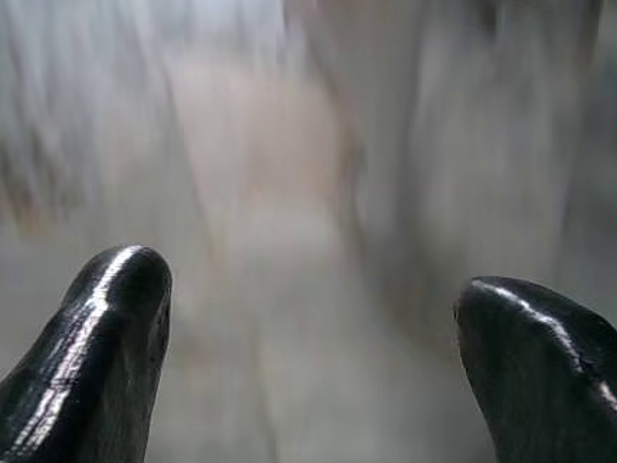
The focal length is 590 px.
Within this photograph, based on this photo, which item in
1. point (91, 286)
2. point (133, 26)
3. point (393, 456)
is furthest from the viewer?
point (133, 26)

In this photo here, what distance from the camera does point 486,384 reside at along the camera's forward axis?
94 mm

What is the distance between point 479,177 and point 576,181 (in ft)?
0.442

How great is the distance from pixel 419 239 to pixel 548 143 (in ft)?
0.802

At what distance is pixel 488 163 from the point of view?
857mm

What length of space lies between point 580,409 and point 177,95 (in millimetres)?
902

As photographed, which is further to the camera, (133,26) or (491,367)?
(133,26)

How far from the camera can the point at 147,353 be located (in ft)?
0.276

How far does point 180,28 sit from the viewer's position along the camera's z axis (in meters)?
0.969

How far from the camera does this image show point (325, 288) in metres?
0.786

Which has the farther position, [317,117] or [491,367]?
[317,117]

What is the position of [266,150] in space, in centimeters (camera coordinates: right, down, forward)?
(-6.2, -11.8, 86.3)

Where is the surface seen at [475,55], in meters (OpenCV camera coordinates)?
(0.257, -0.272, 0.929)

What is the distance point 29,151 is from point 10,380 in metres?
0.905

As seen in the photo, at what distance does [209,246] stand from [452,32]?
51.6 centimetres

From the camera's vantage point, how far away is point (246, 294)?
0.775 metres

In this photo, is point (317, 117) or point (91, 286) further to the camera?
point (317, 117)

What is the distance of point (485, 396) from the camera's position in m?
0.095

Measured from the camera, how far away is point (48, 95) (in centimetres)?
91.2

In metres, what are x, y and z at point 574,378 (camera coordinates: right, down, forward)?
(0.030, 0.017, 0.068)

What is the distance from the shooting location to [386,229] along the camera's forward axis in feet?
2.690

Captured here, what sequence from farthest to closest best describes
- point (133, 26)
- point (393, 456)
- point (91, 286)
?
point (133, 26) → point (393, 456) → point (91, 286)

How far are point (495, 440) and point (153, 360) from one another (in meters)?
0.055
